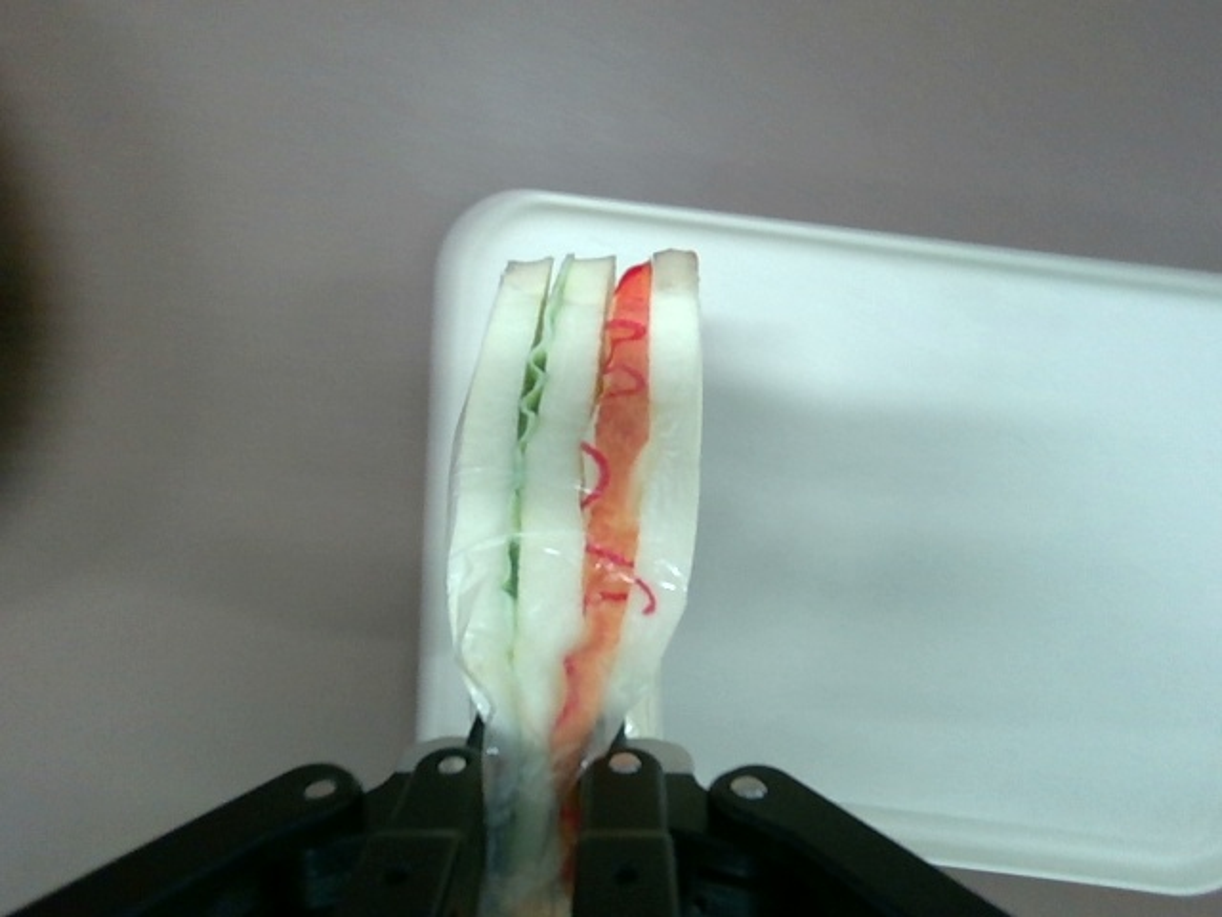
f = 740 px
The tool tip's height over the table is 15 centimeters.
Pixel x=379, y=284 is 0 centimeters above the table.
